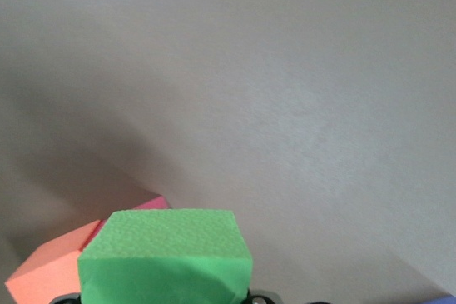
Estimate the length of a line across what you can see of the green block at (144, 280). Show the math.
Physical span ≈ 5.7 cm
Endpoints: (81, 280), (249, 280)
Span in the image = 249 - 81 = 168 px
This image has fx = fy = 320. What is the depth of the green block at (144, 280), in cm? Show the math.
Depth = focal length × physical span / span in the image = 320 × 5.7 / 168 = 10.9 cm
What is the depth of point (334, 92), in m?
0.27
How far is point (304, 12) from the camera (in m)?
0.26
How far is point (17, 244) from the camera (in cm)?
28.9
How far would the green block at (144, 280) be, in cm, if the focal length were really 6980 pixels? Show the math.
Depth = focal length × physical span / span in the image = 6980 × 5.7 / 168 = 236.8 cm
